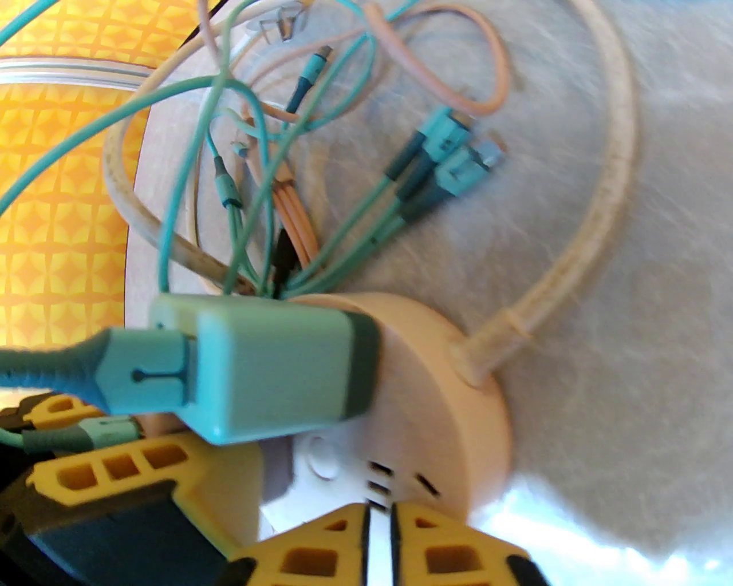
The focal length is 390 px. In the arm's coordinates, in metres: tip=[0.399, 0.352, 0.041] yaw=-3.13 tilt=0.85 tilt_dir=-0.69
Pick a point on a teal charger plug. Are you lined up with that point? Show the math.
Teal charger plug: pixel (268, 366)
Where the gripper would land, going straight down: (390, 498)
Gap right in the image ≈ -0.001 m
Gap up in the image ≈ 0.039 m
Image right, in the arm's axes = (cos(yaw), sin(yaw)) = (cos(-3.13), sin(-3.13)) = (-1.000, -0.012)
Image up, in the arm's axes = (-sin(yaw), cos(yaw)) = (0.012, -1.000)
Move = gap right × image right + gap up × image up = -0.001 × (-1.000, -0.012) + 0.039 × (0.012, -1.000) = (0.001, -0.039) m
New position = tip + move = (0.399, 0.352) + (0.001, -0.039) = (0.400, 0.313) m
Distance to move = √(0.001² + (-0.039)²) = 0.039 m
Lined up (within 0.02 m)? 0.039 ≥ 0.02, so no
